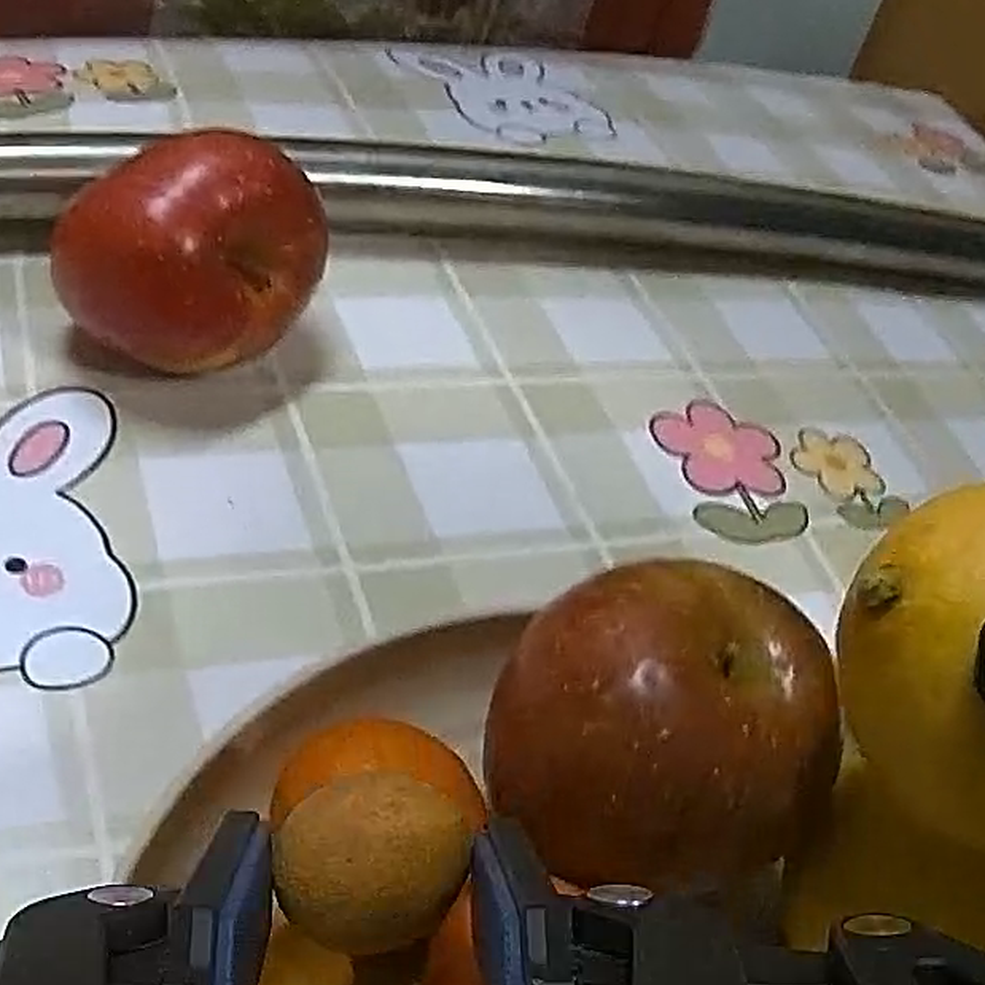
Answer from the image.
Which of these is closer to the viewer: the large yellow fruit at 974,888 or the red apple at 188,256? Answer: the large yellow fruit
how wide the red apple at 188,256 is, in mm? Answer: 64 mm
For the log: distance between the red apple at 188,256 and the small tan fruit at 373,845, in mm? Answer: 158 mm
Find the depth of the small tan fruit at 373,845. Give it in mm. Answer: 144 mm
